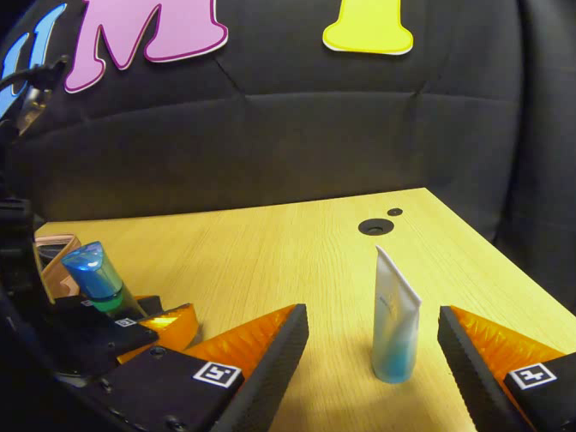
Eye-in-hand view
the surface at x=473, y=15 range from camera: 30 cm.
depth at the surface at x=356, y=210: 47 cm.
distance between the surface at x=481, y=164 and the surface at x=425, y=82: 24 cm.
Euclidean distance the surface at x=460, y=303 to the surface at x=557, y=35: 64 cm.
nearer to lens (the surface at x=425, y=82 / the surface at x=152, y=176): The surface at x=425, y=82.
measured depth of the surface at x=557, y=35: 22 cm.
